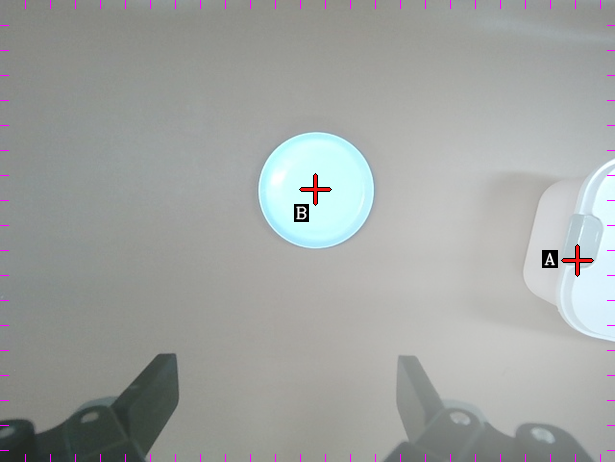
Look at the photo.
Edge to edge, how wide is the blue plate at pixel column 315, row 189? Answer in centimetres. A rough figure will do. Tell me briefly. Somewhere near 19 cm.
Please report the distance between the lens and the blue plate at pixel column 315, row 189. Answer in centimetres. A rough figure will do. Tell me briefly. Roughly 62 cm from the viewpoint.
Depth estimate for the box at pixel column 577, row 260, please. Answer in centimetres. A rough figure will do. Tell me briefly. 46 cm from the camera.
